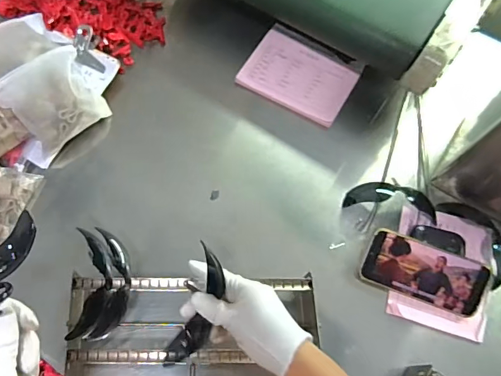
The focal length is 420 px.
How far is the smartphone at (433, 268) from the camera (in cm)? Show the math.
Edge pixels: (366, 253), (483, 297)
Real size parallel to the image plane ≈ 17.1 cm
Size in pixels = √((483 − 366)² + (297 − 253)²) = 125 px
Distance = focal length × real size / size in pixels = 420 × 17.1 / 125 = 57.5 cm
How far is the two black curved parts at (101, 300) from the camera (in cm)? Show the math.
Edge pixels: (102, 228), (89, 340)
Real size parallel to the image plane ≈ 14.0 cm
Size in pixels = √((102 − 89)² + (340 − 228)²) = 113 px
Distance = focal length × real size / size in pixels = 420 × 14.0 / 113 = 52.0 cm
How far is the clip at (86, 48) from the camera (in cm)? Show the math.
Edge pixels: (83, 24), (99, 73)
Real size parallel to the image plane ≈ 8.5 cm
Size in pixels = √((99 − 83)² + (73 − 24)²) = 52 px
Distance = focal length × real size / size in pixels = 420 × 8.5 / 52 = 68.7 cm
